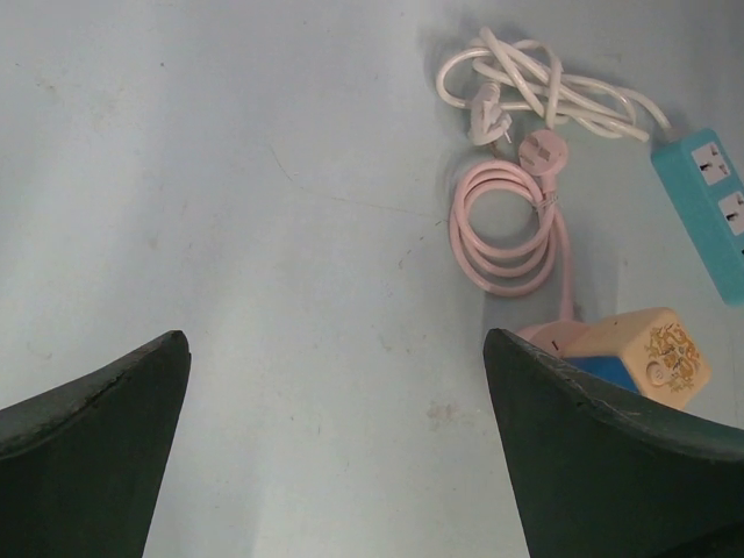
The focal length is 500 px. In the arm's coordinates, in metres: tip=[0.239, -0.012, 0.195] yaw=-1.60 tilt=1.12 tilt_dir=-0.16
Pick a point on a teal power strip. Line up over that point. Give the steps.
Teal power strip: pixel (694, 167)
Spot straight below the gripper: (264, 367)
Error right in the image ≈ 0.366 m
Error up in the image ≈ 0.173 m
Image right, in the arm's axes = (cos(yaw), sin(yaw)) = (cos(-1.60), sin(-1.60)) = (-0.029, -1.000)
Image up, in the arm's axes = (-sin(yaw), cos(yaw)) = (1.000, -0.029)
Move = error right × image right + error up × image up = 0.366 × (-0.029, -1.000) + 0.173 × (1.000, -0.029) = (0.162, -0.371) m
Target = tip + move = (0.239, -0.012) + (0.162, -0.371) = (0.401, -0.383) m
Length of the move = √(0.162² + (-0.371)²) = 0.405 m
Lined up before the move (within 0.02 m)? 0.405 ≥ 0.02, so no
